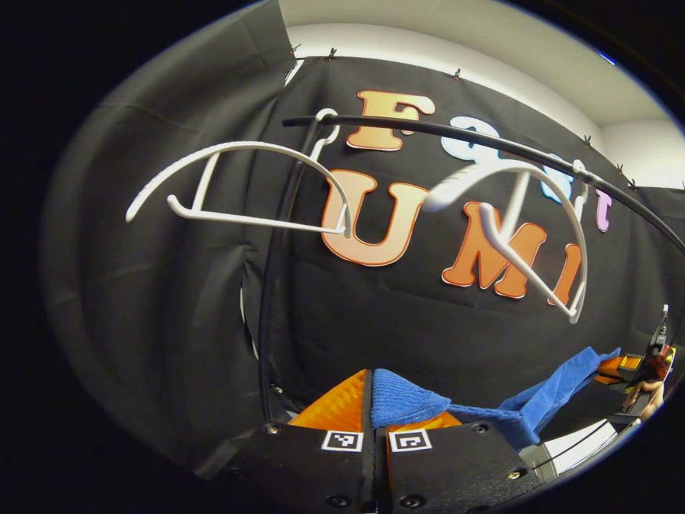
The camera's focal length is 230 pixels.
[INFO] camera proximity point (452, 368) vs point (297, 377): point (452, 368)
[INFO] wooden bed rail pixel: not in view
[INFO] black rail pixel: (464, 135)
